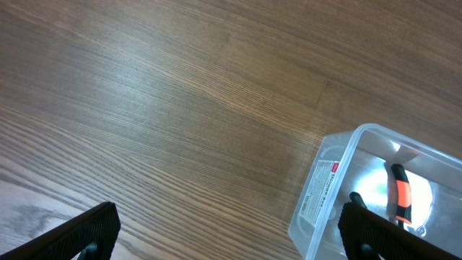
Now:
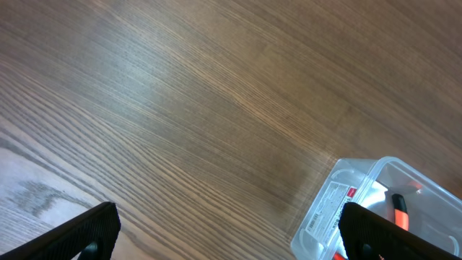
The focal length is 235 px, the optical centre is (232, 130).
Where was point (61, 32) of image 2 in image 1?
[29, 58]
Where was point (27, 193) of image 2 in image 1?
[21, 218]
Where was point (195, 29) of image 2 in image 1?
[157, 32]
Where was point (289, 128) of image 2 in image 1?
[268, 114]
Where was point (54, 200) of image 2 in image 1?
[47, 220]
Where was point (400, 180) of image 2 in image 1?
[392, 148]
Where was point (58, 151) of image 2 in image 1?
[43, 172]
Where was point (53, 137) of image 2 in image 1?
[37, 160]
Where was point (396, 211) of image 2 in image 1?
[398, 182]
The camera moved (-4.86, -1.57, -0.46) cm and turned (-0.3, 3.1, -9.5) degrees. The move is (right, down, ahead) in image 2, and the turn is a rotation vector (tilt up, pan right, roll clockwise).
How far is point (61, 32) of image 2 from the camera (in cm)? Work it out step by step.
Match in image 1: (29, 58)
Lens distortion: small
With the camera's turn undone = (29, 58) rotated by (0.3, -3.1, 9.5) degrees = (21, 18)
Disparity in x = 21 - 61 = -40 px
Pixels from centre = 21 - 232 = -211 px
Depth = (focal length × move right - pixels from centre × move ahead) / disparity = (235 × (-4.86) - (-211) × (-0.46)) / (-40) = (-1142.1 - 97.06) / (-40) = -1239.16 / (-40) = 31.0 cm
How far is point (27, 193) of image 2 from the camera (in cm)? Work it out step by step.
Match in image 1: (21, 218)
Lens distortion: small
With the camera's turn undone = (21, 218) rotated by (0.3, -3.1, 9.5) degrees = (-15, 182)
Disparity in x = -15 - 27 = -42 px
Pixels from centre = -15 - 232 = -247 px
Depth = (focal length × move right - pixels from centre × move ahead) / disparity = (235 × (-4.86) - (-247) × (-0.46)) / (-42) = (-1142.1 - 113.62) / (-42) = -1255.72 / (-42) = 29.9 cm
